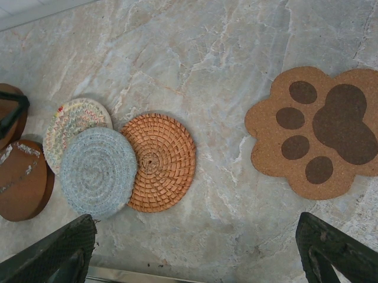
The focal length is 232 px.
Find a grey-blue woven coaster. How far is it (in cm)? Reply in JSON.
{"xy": [97, 171], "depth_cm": 26.1}
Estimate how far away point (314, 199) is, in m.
0.20
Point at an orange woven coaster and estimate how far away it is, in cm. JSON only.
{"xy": [158, 161], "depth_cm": 24.6}
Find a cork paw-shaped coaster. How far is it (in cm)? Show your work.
Pixel: (319, 132)
Edges: (311, 67), (311, 199)
Size in the image = 199 - 67 = 132 px
True size ~ 11.6 cm
Distance from the camera = focal length * true size / size in the image = 232 * 11.6 / 132 = 20.4 cm
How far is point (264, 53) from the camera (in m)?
0.23
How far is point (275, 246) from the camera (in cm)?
20.2
